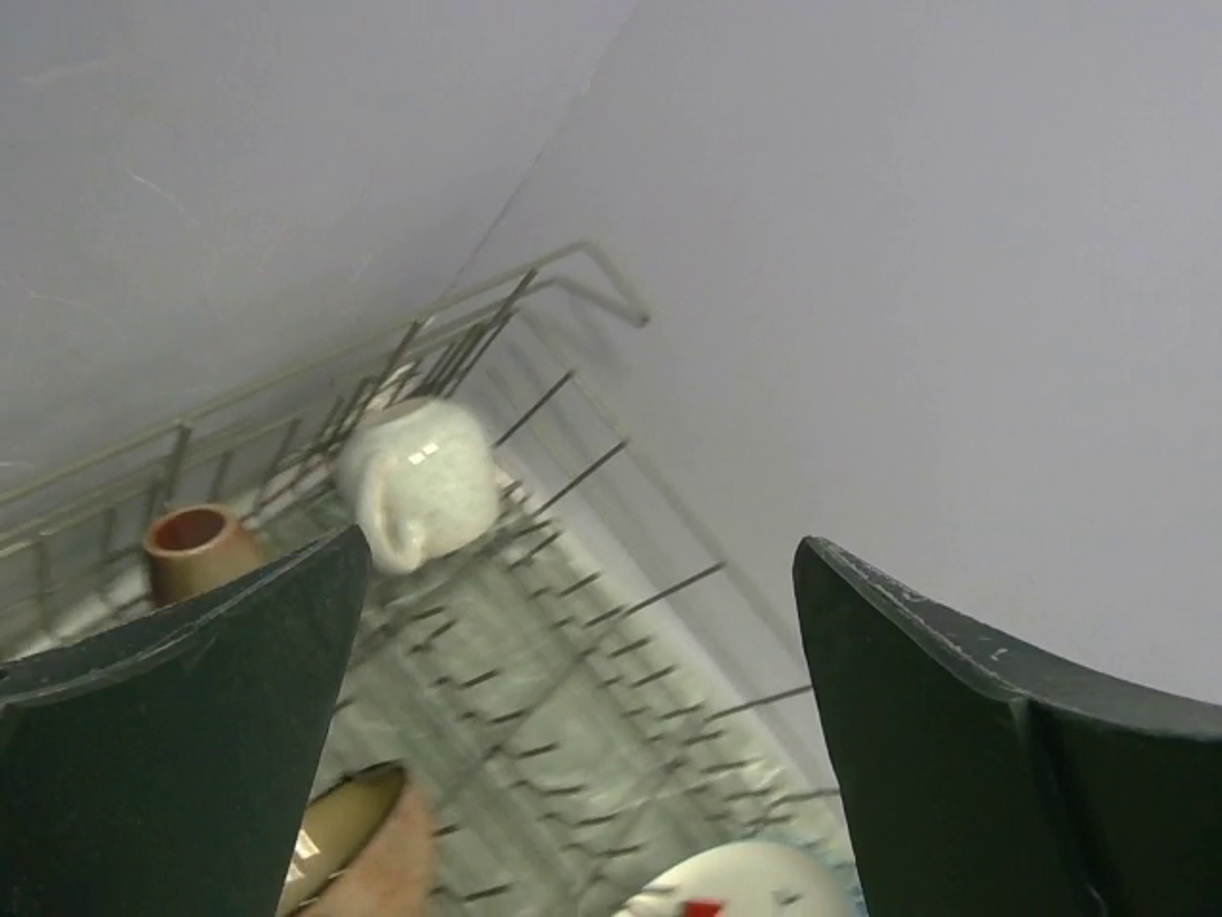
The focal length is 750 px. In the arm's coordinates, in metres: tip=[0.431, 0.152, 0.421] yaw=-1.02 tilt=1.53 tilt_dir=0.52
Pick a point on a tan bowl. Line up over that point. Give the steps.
Tan bowl: pixel (363, 858)
Where the gripper would land: (192, 839)
Gap right in the image ≈ 0.050 m
Gap up in the image ≈ -0.021 m
Image right, in the arm's axes = (cos(yaw), sin(yaw)) = (cos(-1.02), sin(-1.02)) = (0.523, -0.852)
Image up, in the arm's axes = (-sin(yaw), cos(yaw)) = (0.852, 0.523)
Move = gap right × image right + gap up × image up = 0.050 × (0.523, -0.852) + (-0.021) × (0.852, 0.523) = (0.008, -0.054) m
New position = tip + move = (0.431, 0.152) + (0.008, -0.054) = (0.439, 0.098) m
Length of the move = √(0.008² + (-0.054)²) = 0.055 m
Already lined up (within 0.02 m)? 0.055 ≥ 0.02, so no
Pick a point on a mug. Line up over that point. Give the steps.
Mug: pixel (413, 467)
Where the gripper would land: (192, 839)
Gap right in the image ≈ 0.038 m
Gap up in the image ≈ 0.189 m
Image right, in the arm's axes = (cos(yaw), sin(yaw)) = (cos(-1.02), sin(-1.02)) = (0.523, -0.852)
Image up, in the arm's axes = (-sin(yaw), cos(yaw)) = (0.852, 0.523)
Move = gap right × image right + gap up × image up = 0.038 × (0.523, -0.852) + 0.189 × (0.852, 0.523) = (0.181, 0.066) m
New position = tip + move = (0.431, 0.152) + (0.181, 0.066) = (0.612, 0.218) m
Length of the move = √(0.181² + 0.066²) = 0.193 m
Already lined up (within 0.02 m)? 0.193 ≥ 0.02, so no
